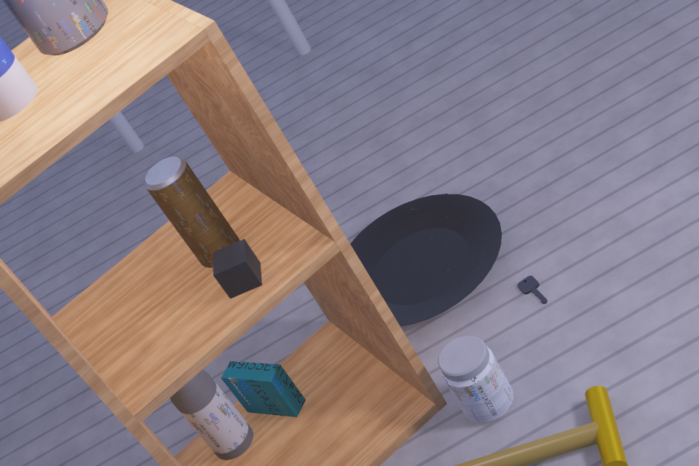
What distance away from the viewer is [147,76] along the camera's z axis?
1.093m

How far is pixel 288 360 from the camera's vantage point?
5.367 ft

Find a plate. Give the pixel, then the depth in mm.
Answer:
(429, 253), 1683 mm

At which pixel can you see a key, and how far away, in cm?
(531,287), 154.6 cm

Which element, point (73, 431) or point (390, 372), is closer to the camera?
point (390, 372)

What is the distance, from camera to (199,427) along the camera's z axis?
59.16 inches

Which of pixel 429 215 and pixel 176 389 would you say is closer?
pixel 176 389

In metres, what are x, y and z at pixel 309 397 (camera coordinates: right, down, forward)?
(-0.054, 0.221, 1.564)

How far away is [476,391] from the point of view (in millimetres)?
1376

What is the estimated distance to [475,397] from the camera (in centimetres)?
138.2

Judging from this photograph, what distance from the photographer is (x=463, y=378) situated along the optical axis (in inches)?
53.73

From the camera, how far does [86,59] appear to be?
1176 mm

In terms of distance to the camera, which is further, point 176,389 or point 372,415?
point 372,415

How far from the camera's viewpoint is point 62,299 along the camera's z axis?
6.632 feet

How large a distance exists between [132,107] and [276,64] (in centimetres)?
34.5

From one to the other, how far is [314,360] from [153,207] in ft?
2.043

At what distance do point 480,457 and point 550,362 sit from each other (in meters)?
0.166

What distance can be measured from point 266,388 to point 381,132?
0.604m

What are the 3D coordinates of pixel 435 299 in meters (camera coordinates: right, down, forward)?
(0.119, 0.092, 1.604)
